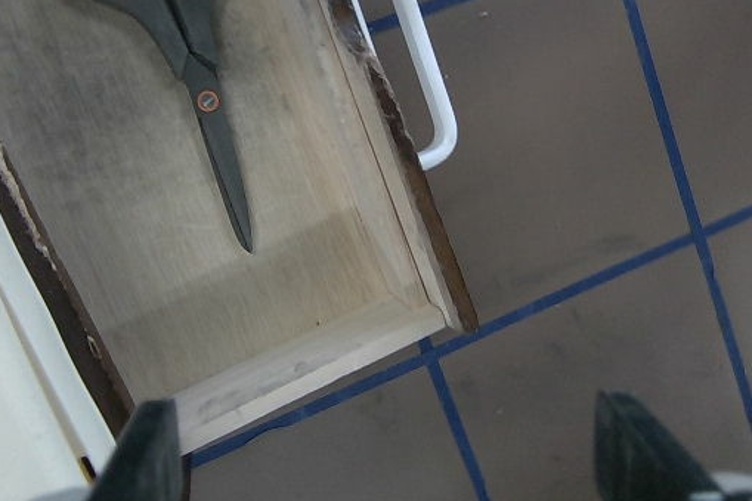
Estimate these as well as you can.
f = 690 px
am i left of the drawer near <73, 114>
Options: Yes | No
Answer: No
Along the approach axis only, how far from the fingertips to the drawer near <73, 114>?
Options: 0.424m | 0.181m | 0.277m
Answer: 0.181m
